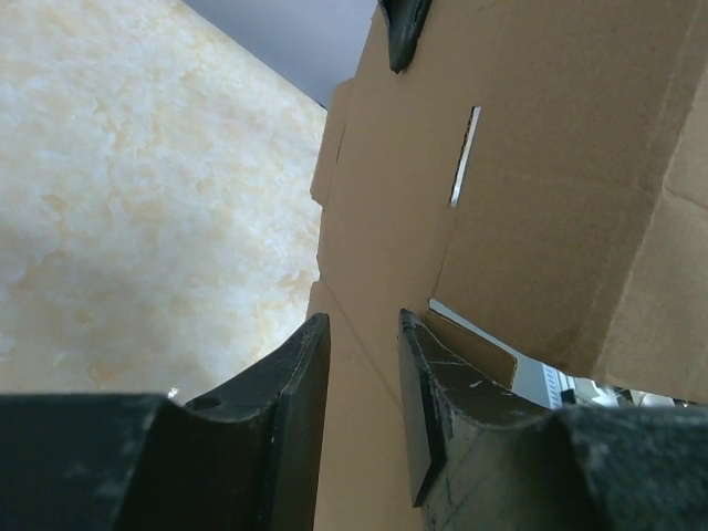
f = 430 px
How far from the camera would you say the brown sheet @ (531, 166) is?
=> about 103 mm
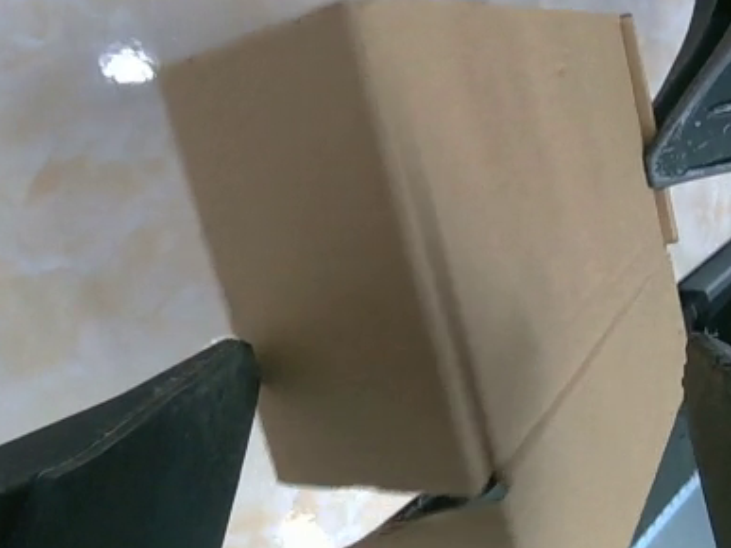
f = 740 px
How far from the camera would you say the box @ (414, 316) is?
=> about 131 mm
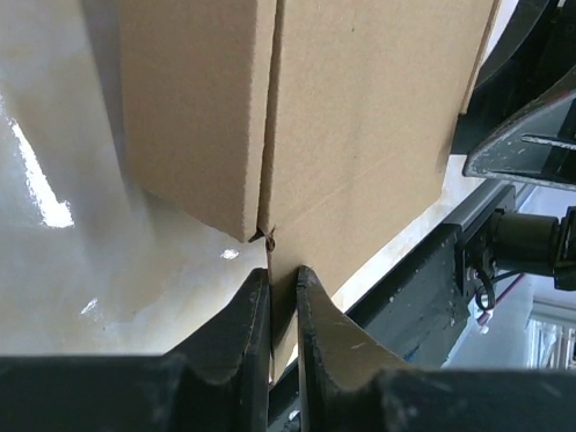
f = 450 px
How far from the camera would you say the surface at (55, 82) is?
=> about 124 mm
